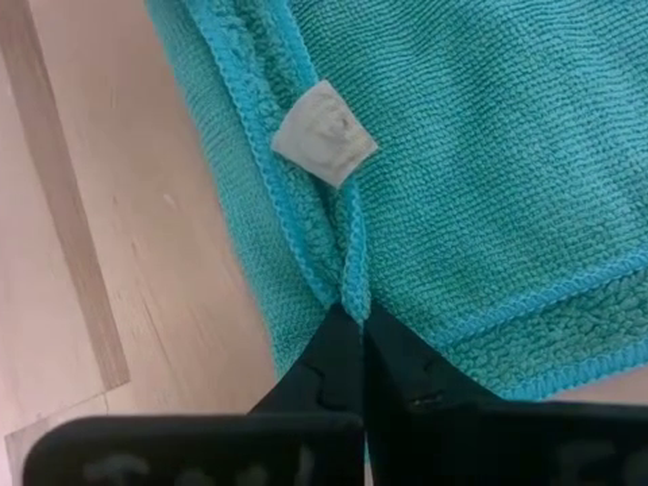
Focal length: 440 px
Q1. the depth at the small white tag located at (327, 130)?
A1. Around 11.2 centimetres.

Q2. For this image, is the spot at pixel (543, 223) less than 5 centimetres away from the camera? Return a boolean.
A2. false

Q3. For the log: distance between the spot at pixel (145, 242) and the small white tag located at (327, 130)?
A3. That's roughly 5.9 centimetres.

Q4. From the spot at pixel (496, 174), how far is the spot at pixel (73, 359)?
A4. Around 12.2 centimetres, point to point.

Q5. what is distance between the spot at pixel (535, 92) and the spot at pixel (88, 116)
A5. It comes to 12.6 centimetres.

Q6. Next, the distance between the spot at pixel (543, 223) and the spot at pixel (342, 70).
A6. 6.5 centimetres

